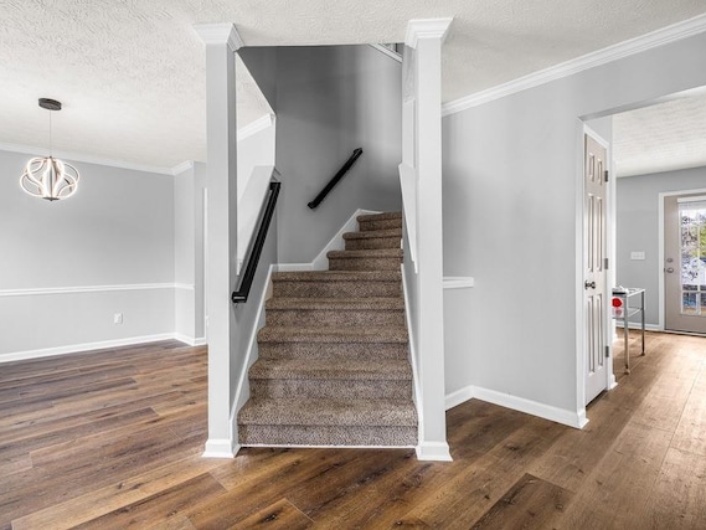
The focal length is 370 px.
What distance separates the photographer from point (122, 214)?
15.7ft

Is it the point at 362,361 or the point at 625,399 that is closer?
the point at 362,361

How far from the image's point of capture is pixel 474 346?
9.84 feet

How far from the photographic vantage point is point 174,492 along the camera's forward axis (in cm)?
174

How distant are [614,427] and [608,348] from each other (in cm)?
89

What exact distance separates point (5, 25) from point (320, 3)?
1.73 meters

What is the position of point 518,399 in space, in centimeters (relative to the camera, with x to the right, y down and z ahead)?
(121, 99, 275)

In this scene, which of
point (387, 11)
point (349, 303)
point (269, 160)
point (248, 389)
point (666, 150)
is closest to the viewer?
point (387, 11)

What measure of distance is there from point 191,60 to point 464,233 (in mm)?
2336

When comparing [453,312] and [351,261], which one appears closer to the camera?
[453,312]

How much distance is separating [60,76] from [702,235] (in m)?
7.56

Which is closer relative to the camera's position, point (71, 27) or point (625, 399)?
point (71, 27)

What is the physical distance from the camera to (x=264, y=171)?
287 cm

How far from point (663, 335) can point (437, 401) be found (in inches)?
202

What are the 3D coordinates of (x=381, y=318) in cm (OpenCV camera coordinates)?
(21, 39, 274)

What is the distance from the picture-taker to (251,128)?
3489 millimetres

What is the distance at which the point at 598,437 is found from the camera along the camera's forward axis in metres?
2.32

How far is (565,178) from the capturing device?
2.54m

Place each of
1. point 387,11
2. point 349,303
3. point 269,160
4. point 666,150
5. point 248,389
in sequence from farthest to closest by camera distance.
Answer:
point 666,150, point 269,160, point 349,303, point 248,389, point 387,11

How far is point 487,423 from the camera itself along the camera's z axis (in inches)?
98.0

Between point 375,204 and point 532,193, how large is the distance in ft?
6.35

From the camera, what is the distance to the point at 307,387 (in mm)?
2326

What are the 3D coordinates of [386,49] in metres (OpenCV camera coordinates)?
(0.40, -2.60, 4.48)
